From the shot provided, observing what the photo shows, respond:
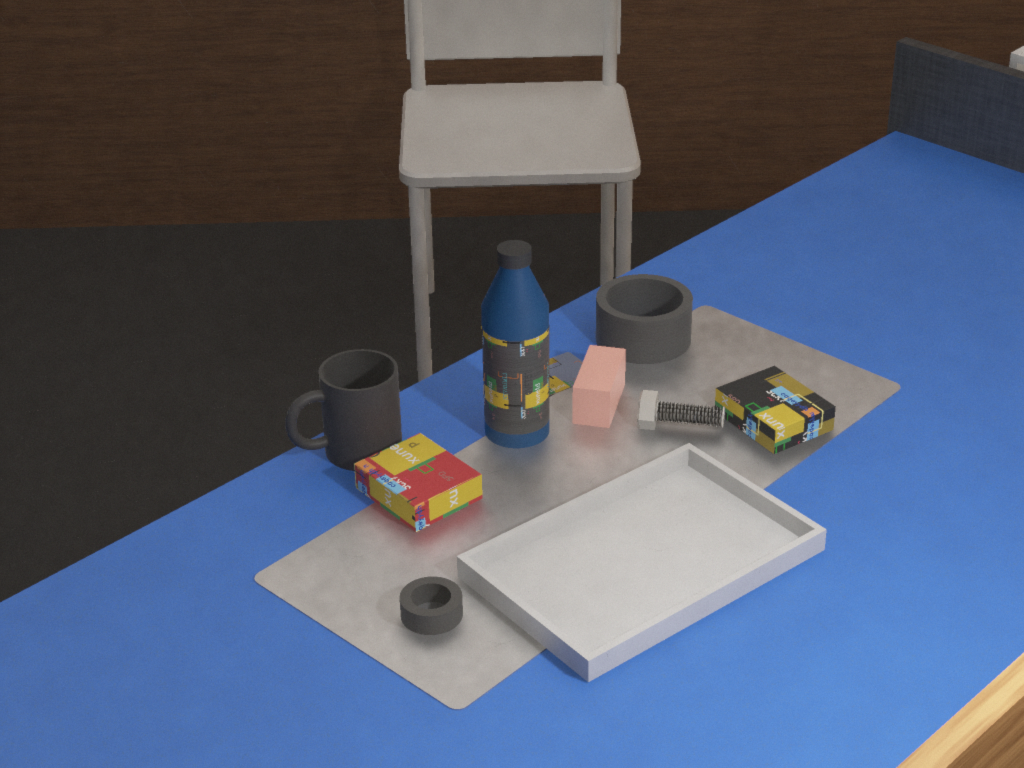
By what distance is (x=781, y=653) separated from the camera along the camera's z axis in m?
1.358

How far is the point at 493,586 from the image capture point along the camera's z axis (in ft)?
4.588

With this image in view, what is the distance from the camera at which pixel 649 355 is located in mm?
1712

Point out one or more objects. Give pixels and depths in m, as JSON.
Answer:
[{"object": "bottle", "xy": [515, 352], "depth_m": 1.543}, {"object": "box", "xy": [418, 481], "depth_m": 1.509}]

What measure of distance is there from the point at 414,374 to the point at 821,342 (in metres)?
1.788

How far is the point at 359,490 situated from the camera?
1544mm

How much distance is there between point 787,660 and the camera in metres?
1.351

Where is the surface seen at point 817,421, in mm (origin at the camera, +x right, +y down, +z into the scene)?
(276, 34, 1595)

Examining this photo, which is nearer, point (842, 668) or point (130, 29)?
point (842, 668)

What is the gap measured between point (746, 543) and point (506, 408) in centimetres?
25.3

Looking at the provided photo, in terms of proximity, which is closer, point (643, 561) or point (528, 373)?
point (643, 561)

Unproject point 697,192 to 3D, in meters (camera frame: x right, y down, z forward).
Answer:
(0.423, -0.437, 4.027)

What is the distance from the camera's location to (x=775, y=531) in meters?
1.481

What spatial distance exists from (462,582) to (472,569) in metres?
0.024

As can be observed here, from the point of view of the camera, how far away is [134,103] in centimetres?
387.3

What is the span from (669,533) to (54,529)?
1829 mm

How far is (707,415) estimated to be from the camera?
5.258 ft

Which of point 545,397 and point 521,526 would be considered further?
point 545,397
